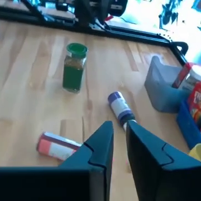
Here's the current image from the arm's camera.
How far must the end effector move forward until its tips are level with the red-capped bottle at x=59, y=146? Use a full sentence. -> To be level with the red-capped bottle at x=59, y=146, the gripper must still advance 15.0 centimeters.
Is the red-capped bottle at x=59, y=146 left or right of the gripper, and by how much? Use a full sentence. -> The left/right gap between the gripper fingers and the red-capped bottle at x=59, y=146 measures 8.4 centimeters left.
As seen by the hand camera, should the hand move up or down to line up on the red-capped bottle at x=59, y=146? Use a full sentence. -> Aiming the end effector at the red-capped bottle at x=59, y=146 requires, in the camera image, a move down.
